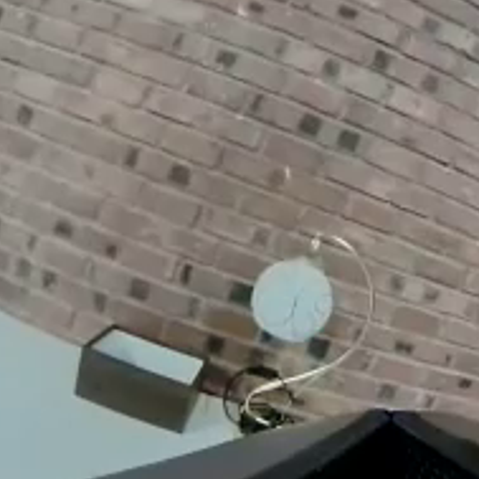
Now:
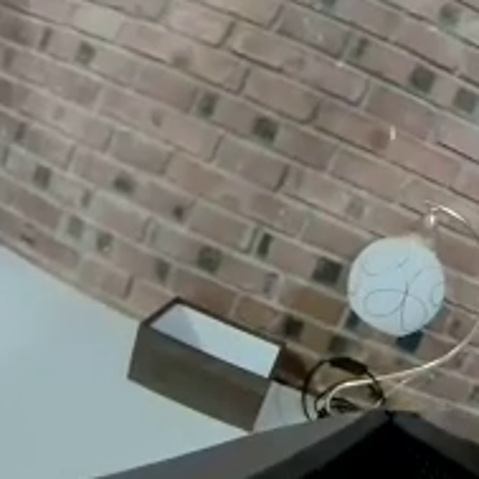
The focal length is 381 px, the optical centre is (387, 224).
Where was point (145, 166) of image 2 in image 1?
[80, 211]
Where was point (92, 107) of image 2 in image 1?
[32, 162]
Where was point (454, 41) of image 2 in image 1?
[337, 91]
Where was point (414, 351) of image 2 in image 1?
[323, 357]
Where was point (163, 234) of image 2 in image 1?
[99, 270]
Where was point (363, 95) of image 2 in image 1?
[261, 141]
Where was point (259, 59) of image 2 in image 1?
[172, 116]
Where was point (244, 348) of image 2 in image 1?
[173, 363]
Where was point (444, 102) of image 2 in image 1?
[330, 143]
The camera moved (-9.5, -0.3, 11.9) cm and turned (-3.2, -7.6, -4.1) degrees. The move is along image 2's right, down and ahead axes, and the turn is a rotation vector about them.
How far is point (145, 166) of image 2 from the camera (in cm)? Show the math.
In image 1: (80, 211)
Lens distortion: too large to triangulate
Estimated depth ~ 57.2 cm
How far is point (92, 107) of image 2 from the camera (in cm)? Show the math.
In image 1: (32, 162)
Lens distortion: too large to triangulate
Estimated depth ~ 54.6 cm
